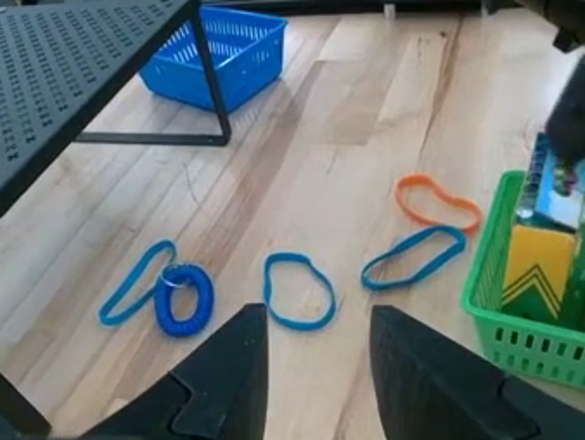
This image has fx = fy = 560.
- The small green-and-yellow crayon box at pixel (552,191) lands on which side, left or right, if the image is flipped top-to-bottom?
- Right.
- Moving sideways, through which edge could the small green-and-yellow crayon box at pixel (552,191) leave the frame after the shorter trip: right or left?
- Right.
